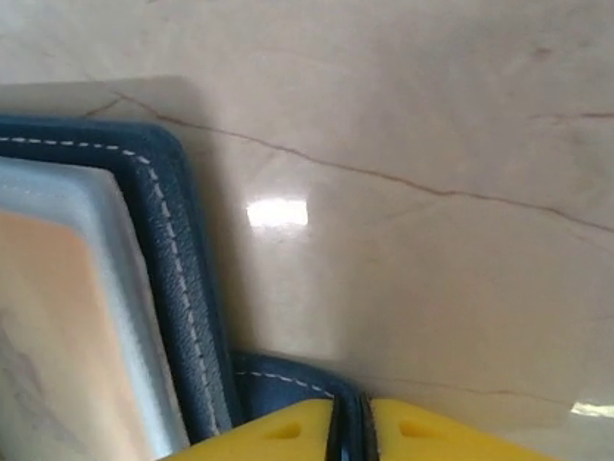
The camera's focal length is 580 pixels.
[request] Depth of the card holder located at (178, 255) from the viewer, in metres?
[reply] ~0.080 m
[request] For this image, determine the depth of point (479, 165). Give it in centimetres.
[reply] ~6.7 cm
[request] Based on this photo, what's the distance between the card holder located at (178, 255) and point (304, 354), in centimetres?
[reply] ~2.7 cm
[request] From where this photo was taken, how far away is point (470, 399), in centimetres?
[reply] ~8.6 cm
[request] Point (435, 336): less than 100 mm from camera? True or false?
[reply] True
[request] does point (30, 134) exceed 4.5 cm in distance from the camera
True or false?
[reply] True
